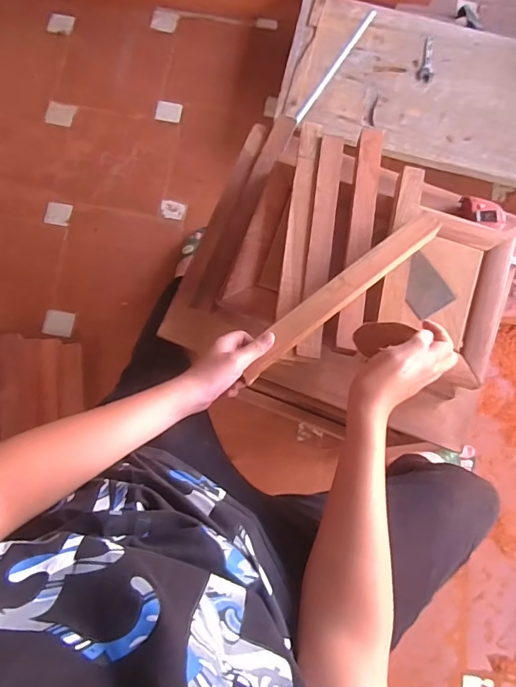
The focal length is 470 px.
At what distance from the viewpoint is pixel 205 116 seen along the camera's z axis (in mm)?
1397

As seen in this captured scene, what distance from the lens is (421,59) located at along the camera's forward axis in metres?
1.297

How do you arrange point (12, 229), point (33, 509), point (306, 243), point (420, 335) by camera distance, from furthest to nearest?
point (12, 229), point (306, 243), point (420, 335), point (33, 509)

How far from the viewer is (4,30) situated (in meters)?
1.473

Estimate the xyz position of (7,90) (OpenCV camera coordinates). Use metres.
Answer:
(-0.745, -0.748, 1.416)

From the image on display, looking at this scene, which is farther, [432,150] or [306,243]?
[432,150]

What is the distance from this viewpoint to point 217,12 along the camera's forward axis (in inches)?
58.71

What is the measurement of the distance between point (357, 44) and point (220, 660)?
1477mm

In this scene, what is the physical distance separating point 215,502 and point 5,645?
0.790ft

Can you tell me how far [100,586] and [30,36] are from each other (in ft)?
5.639

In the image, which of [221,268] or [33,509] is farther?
[221,268]

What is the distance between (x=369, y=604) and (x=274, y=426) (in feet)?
2.434

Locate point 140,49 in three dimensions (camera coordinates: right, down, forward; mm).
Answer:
(-356, -883, 1458)

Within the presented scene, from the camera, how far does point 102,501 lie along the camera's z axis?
1.367ft

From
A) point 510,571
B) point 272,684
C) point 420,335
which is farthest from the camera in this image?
point 510,571

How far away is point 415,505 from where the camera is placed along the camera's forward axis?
0.594m

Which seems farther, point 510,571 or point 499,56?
point 499,56

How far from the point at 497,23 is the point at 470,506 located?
5.335 ft

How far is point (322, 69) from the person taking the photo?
4.256ft

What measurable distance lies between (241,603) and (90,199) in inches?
47.72

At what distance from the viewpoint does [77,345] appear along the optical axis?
3.789 feet

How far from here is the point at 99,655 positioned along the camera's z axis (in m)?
0.256

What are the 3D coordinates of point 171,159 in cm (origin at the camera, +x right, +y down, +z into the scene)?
(-24.5, -51.3, 134.2)
